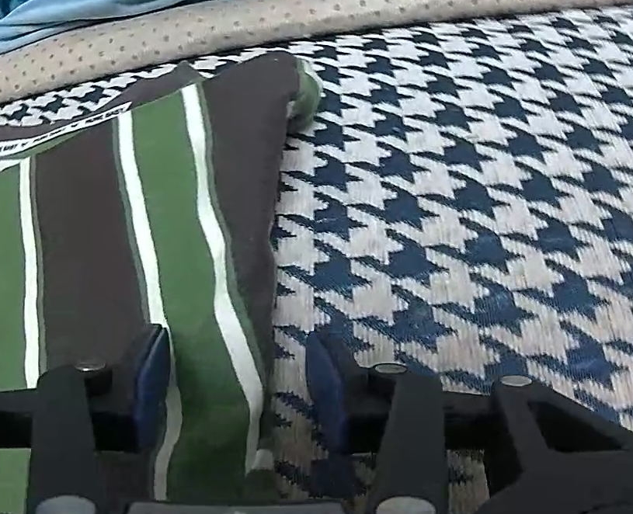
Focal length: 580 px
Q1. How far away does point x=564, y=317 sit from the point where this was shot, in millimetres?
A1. 163

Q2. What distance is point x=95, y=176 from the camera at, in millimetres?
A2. 206

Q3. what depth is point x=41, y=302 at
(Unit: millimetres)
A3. 187

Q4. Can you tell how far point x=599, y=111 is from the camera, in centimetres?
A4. 21.2

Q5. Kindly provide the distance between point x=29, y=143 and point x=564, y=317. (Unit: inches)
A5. 9.6

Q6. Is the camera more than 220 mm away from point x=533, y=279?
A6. Nope

